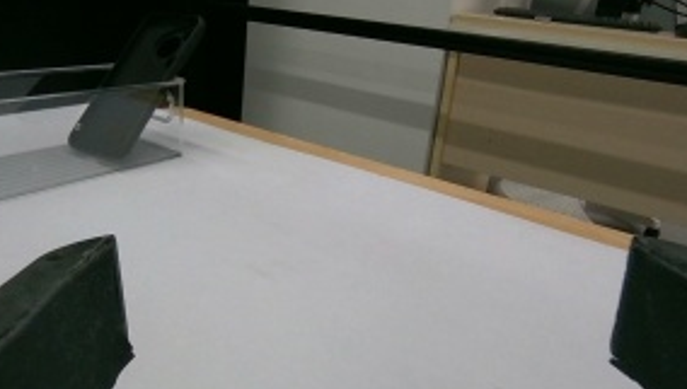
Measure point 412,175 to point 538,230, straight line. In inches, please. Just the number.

7.5

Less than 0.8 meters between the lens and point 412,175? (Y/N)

Y

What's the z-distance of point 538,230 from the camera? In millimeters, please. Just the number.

423

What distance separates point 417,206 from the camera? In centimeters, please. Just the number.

44.9

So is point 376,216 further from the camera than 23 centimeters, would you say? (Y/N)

Y

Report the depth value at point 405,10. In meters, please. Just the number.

1.518

